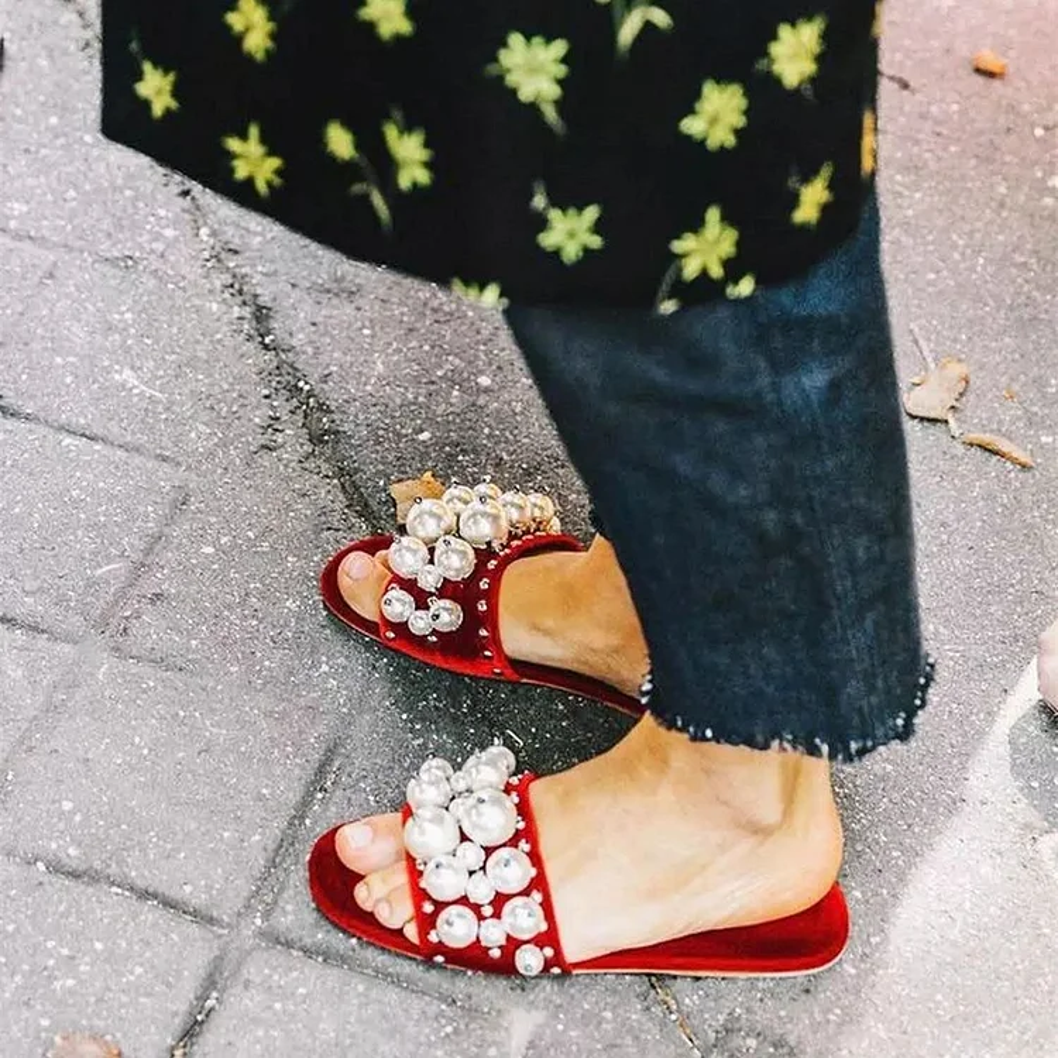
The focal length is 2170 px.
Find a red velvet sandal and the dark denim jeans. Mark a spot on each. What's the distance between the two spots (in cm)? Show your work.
Red velvet sandal: at (517, 899), depth ≈ 110.1 cm
Dark denim jeans: at (754, 500), depth ≈ 92.8 cm
Gap in the image plane ≈ 22.5 cm
Depth gap = 110.1 − 92.8 = 17.3 cm
Distance = √(gap in the image plane² + depth gap²) = √(22.5² + 17.3²) = 28.4 cm
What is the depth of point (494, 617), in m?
1.218
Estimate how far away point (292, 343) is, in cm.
143.8
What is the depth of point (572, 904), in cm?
109.9
